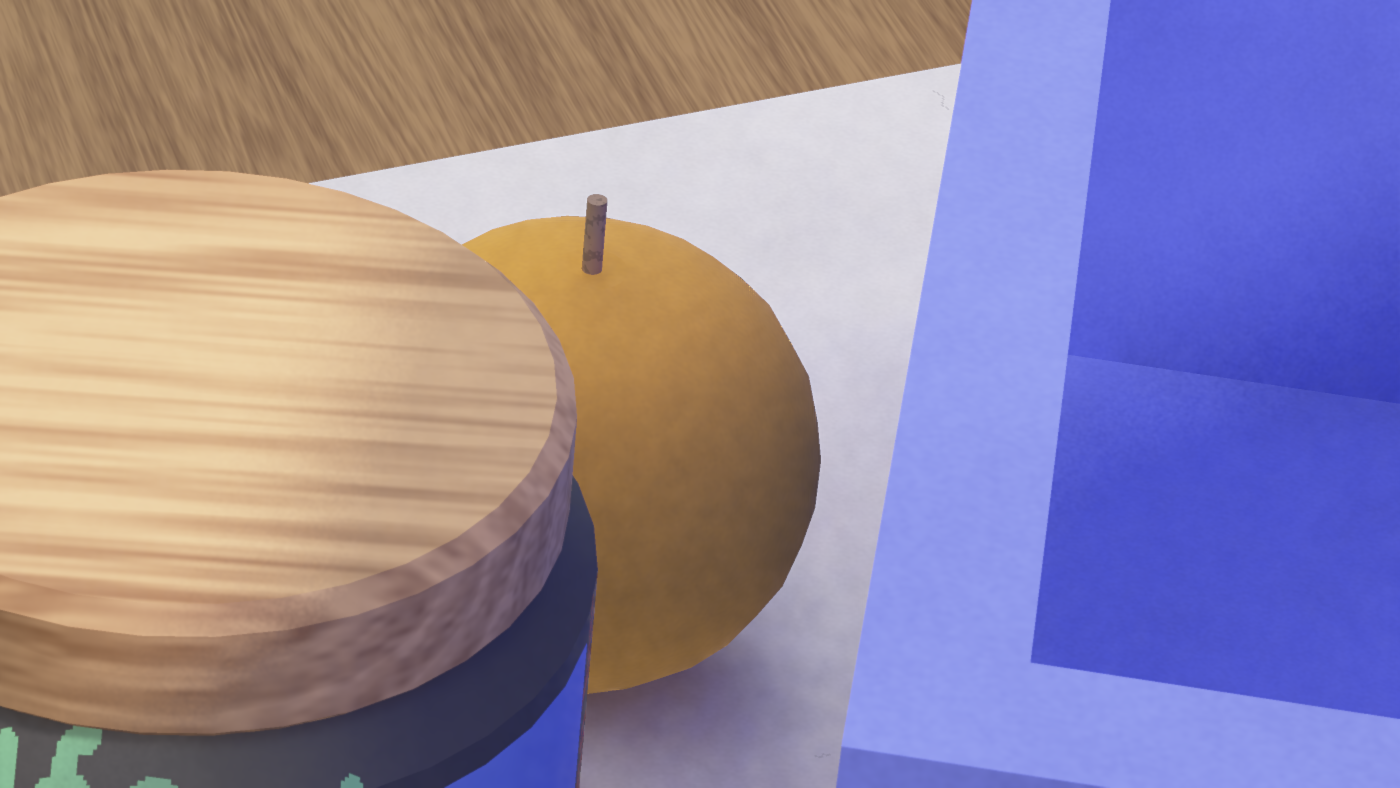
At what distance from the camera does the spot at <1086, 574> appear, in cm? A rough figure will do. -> 55
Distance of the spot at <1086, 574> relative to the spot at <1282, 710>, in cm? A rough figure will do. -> 28
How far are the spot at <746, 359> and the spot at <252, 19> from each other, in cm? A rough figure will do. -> 198
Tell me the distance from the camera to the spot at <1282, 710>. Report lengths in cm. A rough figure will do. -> 27
